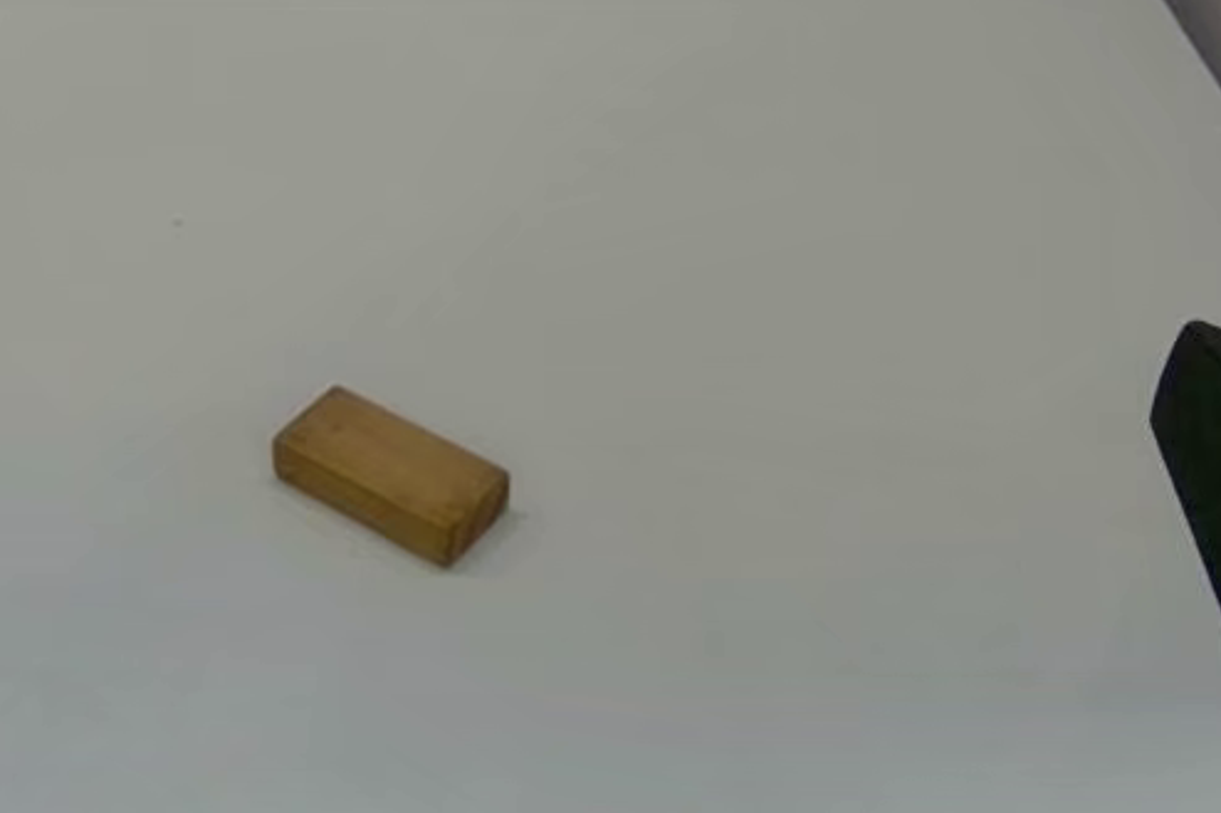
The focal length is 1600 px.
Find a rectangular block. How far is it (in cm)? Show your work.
Position in the image: (394, 475)
Endpoints: (287, 423), (491, 529)
Size in the image = √((491 - 287)² + (529 - 423)²) = 230 px
Physical size ≈ 6.0 cm
Depth = focal length × physical size / size in the image = 1600 × 6.0 / 230 = 41.7 cm
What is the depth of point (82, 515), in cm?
40.8
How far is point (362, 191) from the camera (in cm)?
52.4
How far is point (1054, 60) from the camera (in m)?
0.586
